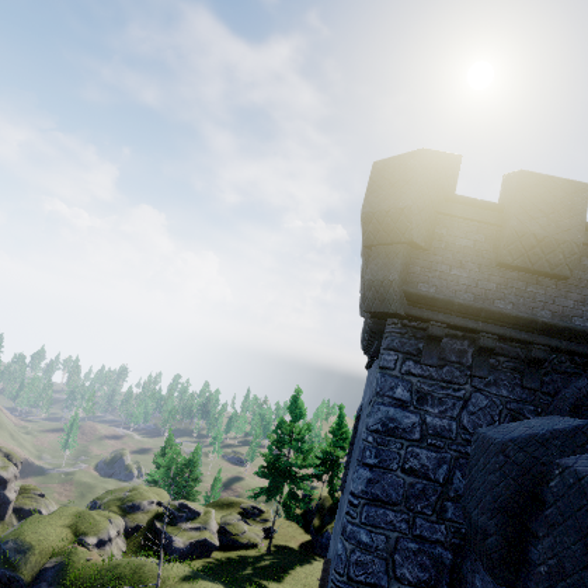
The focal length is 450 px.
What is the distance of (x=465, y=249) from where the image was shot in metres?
8.39

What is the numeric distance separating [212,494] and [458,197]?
247 feet

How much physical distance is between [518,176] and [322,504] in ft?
130

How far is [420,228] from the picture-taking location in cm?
828

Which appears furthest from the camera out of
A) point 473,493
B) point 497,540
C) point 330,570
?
point 330,570

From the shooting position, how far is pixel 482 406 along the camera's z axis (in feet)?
26.9

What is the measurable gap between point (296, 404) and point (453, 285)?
2836 cm

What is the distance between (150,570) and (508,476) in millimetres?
22735

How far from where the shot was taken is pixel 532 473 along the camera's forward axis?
5497 millimetres

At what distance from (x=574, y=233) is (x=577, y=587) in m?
6.34

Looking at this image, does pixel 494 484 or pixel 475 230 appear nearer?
pixel 494 484

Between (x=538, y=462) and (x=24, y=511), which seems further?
(x=24, y=511)

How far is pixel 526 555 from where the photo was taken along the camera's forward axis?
5171 millimetres

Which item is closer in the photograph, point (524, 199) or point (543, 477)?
point (543, 477)

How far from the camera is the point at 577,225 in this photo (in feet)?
25.1

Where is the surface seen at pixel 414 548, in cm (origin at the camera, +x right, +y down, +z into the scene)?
(226, 470, 789)

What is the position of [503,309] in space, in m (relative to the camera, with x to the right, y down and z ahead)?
(3.97, 0.29, 8.00)

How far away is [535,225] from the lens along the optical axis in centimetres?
776

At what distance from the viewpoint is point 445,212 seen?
850 centimetres

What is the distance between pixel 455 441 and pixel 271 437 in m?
29.6

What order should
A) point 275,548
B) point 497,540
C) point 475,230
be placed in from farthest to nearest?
point 275,548
point 475,230
point 497,540

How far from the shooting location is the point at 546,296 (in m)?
7.98

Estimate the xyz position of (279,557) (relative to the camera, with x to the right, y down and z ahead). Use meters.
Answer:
(-0.83, 19.42, 32.68)
